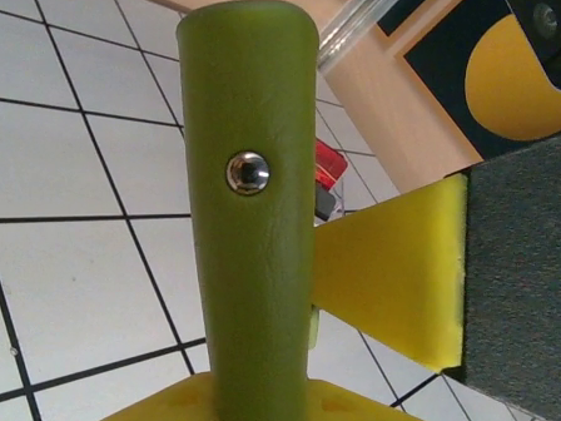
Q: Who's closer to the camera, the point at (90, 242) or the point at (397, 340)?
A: Should be the point at (397, 340).
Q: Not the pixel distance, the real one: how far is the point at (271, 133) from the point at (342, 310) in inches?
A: 1.9 in
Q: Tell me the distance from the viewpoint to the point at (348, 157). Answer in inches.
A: I'd say 27.4 in.
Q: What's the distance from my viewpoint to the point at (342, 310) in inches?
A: Looks like 4.0 in.
